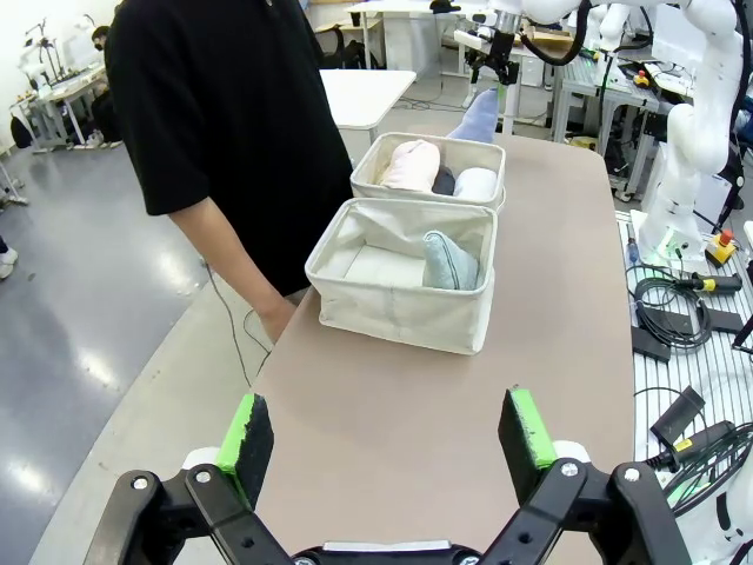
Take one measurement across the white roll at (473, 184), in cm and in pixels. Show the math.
True span: about 8.6 cm
Endpoints: (456, 181), (496, 188)
Span in pixels = sqrt((496 - 456)^2 + (188 - 181)^2) = 41 px
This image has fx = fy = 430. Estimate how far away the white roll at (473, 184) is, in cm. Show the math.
Depth = focal length * true span / span in pixels = 430 * 8.6 / 41 = 90.2 cm
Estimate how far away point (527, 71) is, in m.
3.492
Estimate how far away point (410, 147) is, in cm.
87.1
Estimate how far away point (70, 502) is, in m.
1.273
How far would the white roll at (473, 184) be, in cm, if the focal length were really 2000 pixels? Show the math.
Depth = focal length * true span / span in pixels = 2000 * 8.6 / 41 = 419.5 cm
